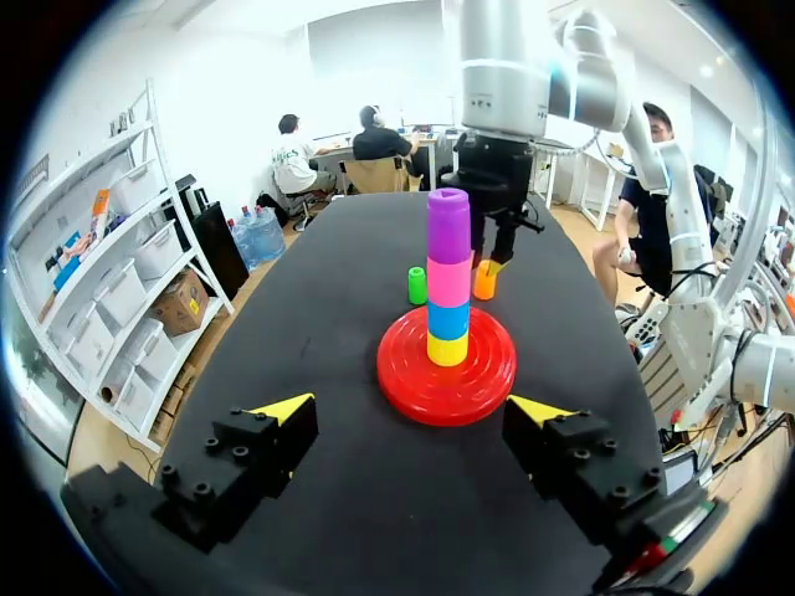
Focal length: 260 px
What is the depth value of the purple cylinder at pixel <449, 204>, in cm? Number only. 17.8
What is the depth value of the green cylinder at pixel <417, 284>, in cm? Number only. 38.2
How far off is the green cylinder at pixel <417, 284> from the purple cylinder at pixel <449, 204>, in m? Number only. 0.210
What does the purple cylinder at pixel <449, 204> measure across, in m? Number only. 0.033
